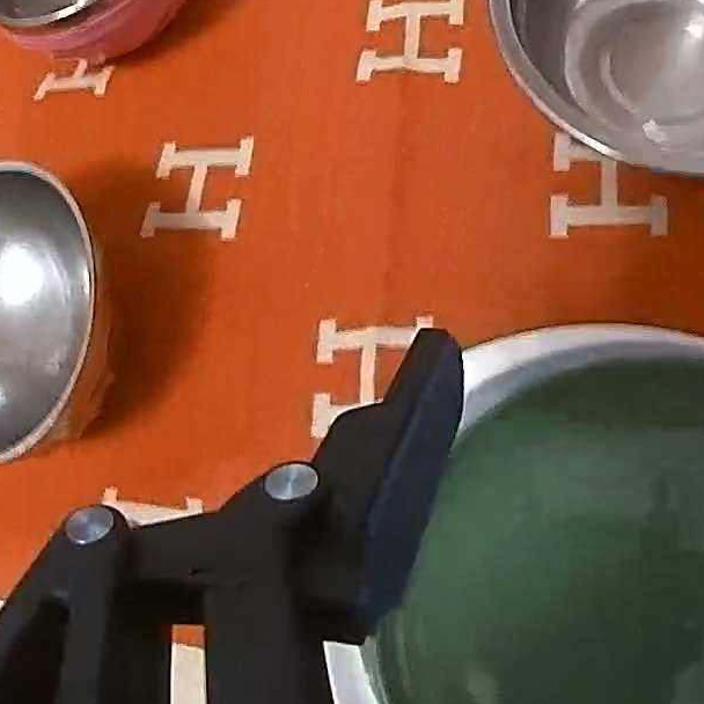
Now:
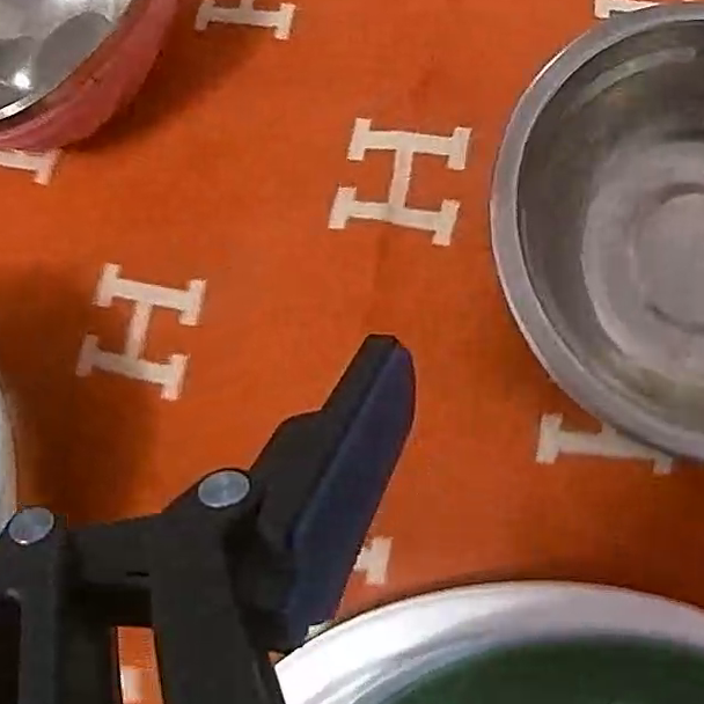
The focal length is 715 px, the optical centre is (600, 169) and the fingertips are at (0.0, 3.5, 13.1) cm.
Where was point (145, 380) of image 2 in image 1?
[204, 228]
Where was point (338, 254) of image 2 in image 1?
[367, 98]
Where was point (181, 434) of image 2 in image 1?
[239, 266]
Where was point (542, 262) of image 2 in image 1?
[535, 62]
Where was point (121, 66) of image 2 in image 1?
out of view
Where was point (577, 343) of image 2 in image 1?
[577, 113]
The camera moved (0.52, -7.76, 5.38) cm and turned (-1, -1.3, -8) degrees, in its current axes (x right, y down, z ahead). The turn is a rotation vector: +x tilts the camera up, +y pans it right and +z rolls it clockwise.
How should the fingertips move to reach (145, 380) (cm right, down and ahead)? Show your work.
Match in image 1: (204, 228)
Lens distortion: too large to triangulate
Estimated depth ≈ 20.6 cm
Right of the camera ≈ -16.0 cm
Down from the camera ≈ 7.4 cm
From the fingertips = (right, down, depth) - fingertips = (-16.0, 7.4, 20.6) - (0.0, 3.5, 13.1) = (-16.0, 3.9, 7.5) cm
Is that point where the fingertips would close? no
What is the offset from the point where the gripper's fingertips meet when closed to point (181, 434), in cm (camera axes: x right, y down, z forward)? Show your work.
Match in image 1: (239, 266)
Lens distortion: too large to triangulate
Estimated depth ≈ 20.1 cm
Right of the camera ≈ -14.3 cm
Down from the camera ≈ 9.0 cm
From the fingertips = (right, down, depth) - fingertips = (-14.3, 9.0, 20.1) - (0.0, 3.5, 13.1) = (-14.3, 5.5, 7.0) cm
Is that point where the fingertips would close? no
